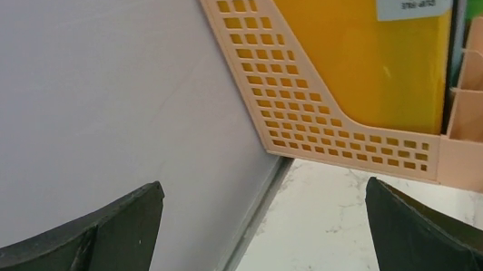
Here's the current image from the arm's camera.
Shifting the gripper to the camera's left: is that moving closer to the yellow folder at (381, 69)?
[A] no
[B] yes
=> A
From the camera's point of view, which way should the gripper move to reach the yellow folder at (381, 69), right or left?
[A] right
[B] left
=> A
